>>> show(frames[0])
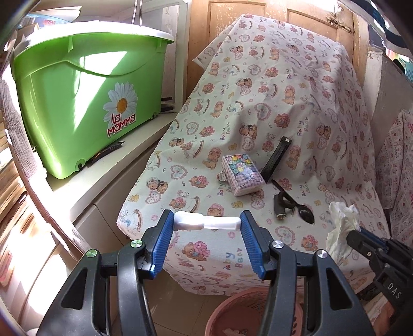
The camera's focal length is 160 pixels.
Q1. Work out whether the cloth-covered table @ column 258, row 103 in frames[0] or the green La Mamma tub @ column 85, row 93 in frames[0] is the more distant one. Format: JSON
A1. {"value": "cloth-covered table"}

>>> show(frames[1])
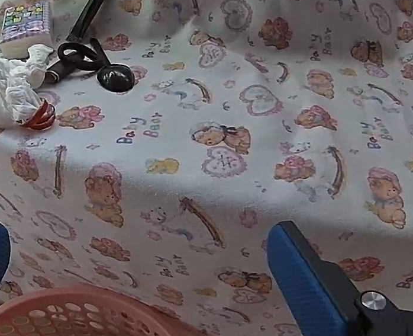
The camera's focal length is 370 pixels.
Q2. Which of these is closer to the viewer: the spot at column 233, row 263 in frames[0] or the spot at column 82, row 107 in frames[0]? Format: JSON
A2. {"value": "spot at column 233, row 263 in frames[0]"}

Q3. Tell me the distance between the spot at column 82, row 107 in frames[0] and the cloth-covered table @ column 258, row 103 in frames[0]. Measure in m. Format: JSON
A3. {"value_m": 0.33}

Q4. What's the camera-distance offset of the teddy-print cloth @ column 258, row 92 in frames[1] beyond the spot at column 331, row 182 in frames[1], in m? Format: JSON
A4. {"value_m": 0.07}

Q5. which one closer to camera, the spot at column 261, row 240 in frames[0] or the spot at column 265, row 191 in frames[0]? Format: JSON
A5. {"value": "spot at column 261, row 240 in frames[0]"}

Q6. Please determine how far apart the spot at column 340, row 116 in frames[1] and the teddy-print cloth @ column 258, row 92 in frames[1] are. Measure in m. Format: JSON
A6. {"value_m": 0.07}

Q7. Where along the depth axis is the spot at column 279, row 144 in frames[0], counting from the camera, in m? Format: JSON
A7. {"value_m": 0.29}

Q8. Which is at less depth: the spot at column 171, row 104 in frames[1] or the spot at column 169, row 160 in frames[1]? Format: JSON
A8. {"value": "spot at column 169, row 160 in frames[1]"}

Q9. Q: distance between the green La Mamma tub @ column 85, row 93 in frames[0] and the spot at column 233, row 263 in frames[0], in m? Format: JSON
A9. {"value_m": 0.35}

